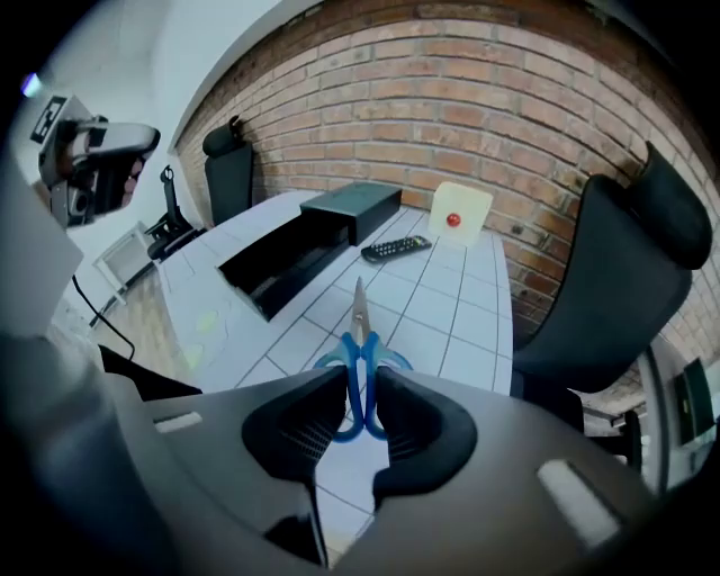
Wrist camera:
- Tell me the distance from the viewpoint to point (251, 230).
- 41.4 centimeters
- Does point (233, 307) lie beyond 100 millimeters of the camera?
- yes
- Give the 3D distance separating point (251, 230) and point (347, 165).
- 36.4 centimeters
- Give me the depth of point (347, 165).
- 49.7 centimeters
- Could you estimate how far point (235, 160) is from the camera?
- 61.0 centimeters
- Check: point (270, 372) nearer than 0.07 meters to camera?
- no
